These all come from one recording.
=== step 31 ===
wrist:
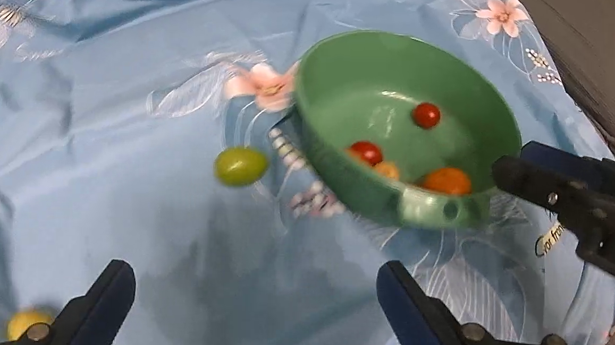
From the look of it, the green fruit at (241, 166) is 25.9 centimetres from the camera.
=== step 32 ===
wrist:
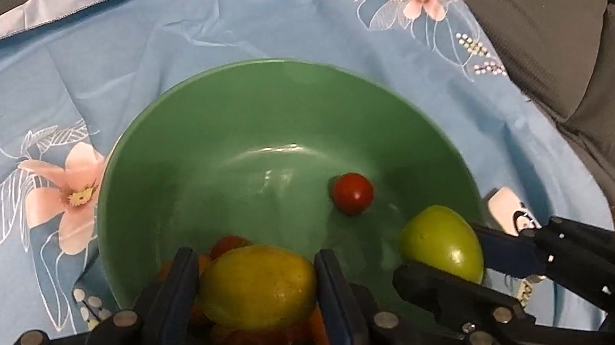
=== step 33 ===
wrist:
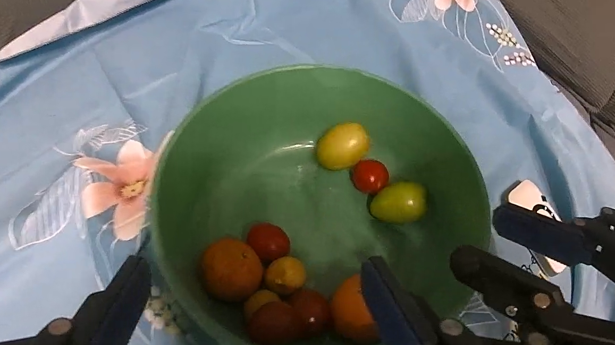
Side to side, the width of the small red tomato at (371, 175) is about 2.9 centimetres.
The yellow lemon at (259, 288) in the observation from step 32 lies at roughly 10.3 centimetres from the camera.
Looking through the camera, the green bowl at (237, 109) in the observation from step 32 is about 21.0 centimetres away.
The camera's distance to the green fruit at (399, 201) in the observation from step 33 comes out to 22.0 centimetres.
